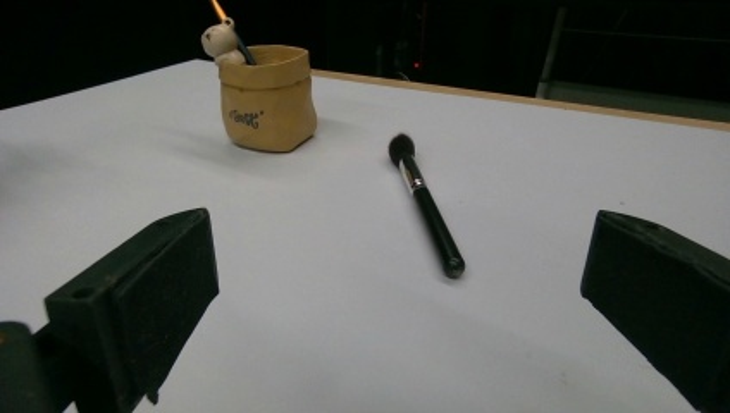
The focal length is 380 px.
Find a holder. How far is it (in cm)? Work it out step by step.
Position in the image: (266, 98)
Opposite edges: (220, 101), (310, 96)
Size in pixels = √((310 − 220)² + (101 − 96)²) = 90 px
Actual size ≈ 7.7 cm
Depth = focal length × actual size / size in pixels = 380 × 7.7 / 90 = 32.5 cm
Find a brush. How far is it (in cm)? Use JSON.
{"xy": [427, 209], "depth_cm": 22.8}
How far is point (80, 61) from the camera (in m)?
1.076
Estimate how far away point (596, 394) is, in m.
0.141
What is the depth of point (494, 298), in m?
0.182
